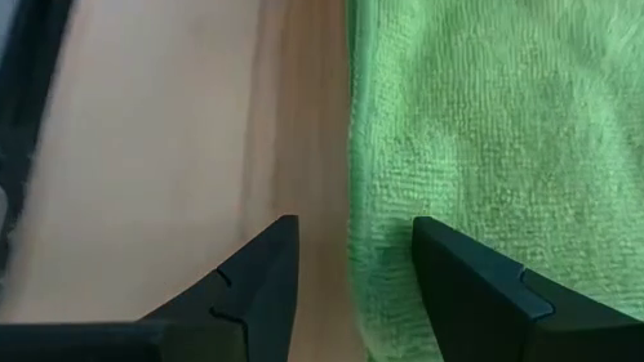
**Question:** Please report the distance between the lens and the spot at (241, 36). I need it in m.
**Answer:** Close to 0.132 metres.

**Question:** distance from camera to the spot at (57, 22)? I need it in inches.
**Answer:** It's 5.4 inches away.

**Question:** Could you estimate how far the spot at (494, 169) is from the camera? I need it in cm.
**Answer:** Maybe 11.5 centimetres.

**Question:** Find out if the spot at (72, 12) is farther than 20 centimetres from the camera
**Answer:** No

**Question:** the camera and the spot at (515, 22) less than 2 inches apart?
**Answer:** No

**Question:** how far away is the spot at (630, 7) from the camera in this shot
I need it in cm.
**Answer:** Close to 12.5 centimetres.

